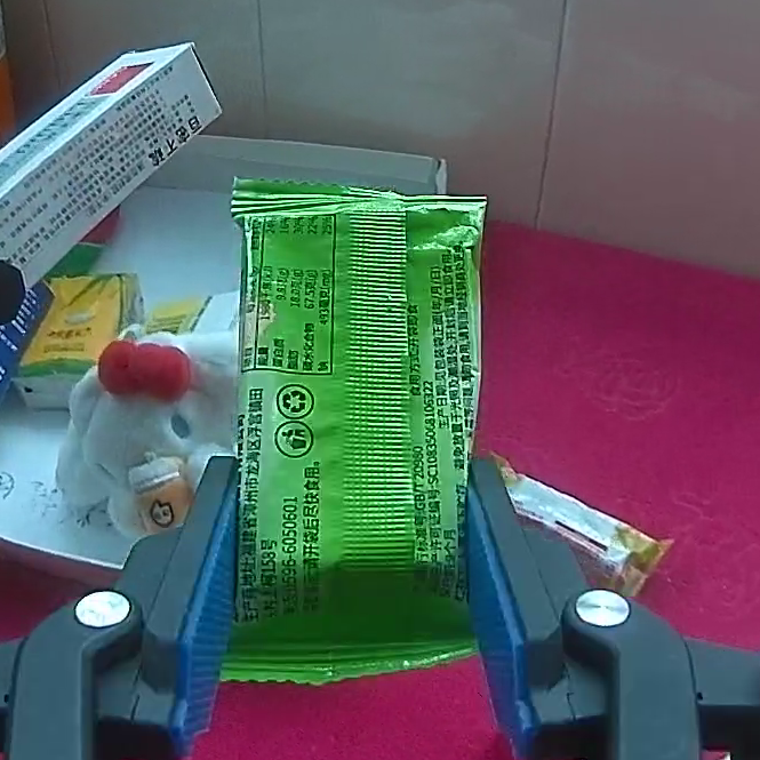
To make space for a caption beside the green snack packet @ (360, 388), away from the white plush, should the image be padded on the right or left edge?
Right

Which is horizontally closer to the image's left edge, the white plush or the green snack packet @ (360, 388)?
The white plush

